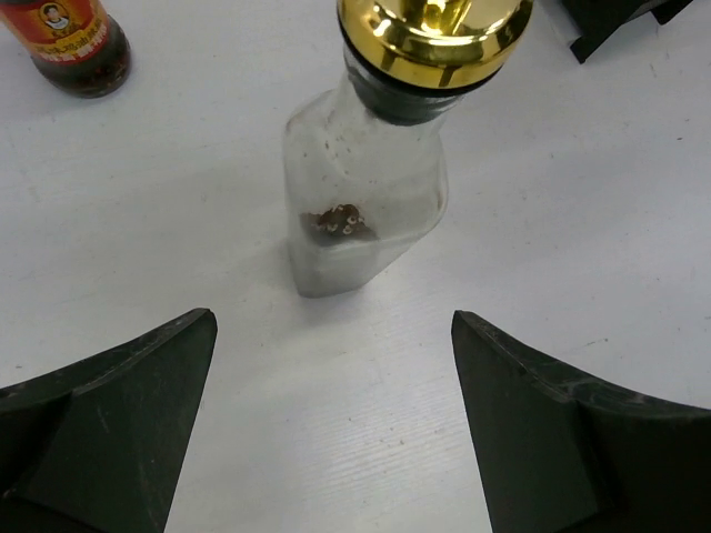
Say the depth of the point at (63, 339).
about 0.300 m
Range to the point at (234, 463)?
about 0.299 m
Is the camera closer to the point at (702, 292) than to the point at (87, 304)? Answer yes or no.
no
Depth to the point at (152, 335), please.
about 0.115 m
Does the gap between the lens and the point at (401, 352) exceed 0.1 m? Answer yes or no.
yes
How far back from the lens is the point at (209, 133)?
about 0.337 m
